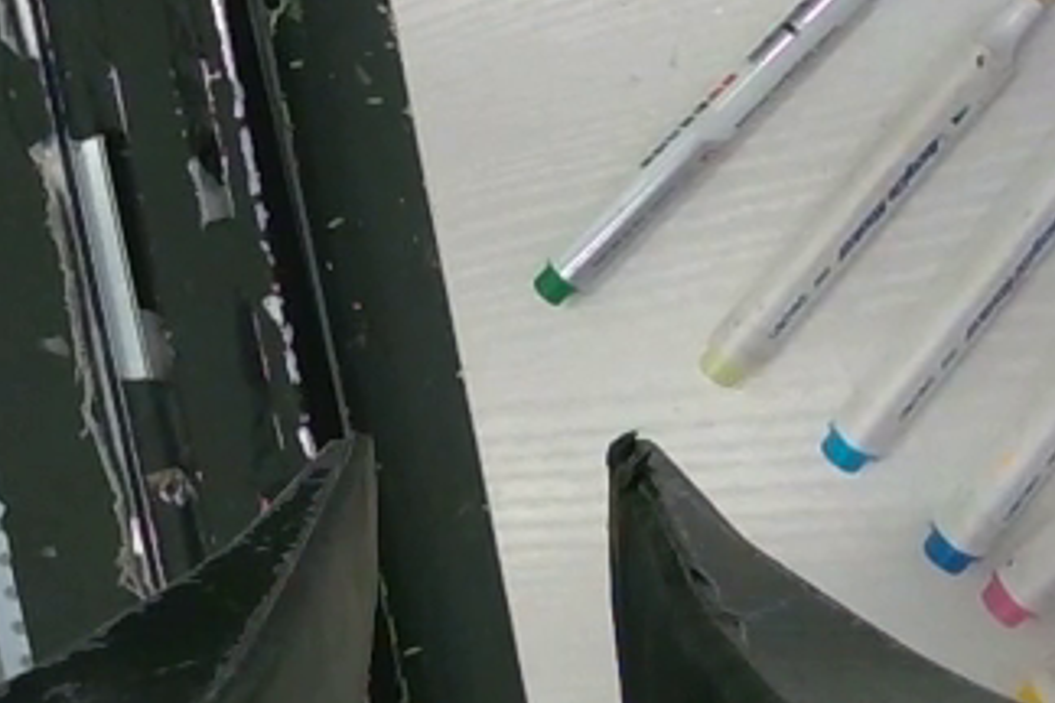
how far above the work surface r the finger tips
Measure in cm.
The tips are 15.6 centimeters up.

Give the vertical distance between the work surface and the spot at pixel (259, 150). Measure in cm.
It's 0.0 centimeters up.

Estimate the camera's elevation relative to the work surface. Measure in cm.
The camera is at 29.1 centimeters.

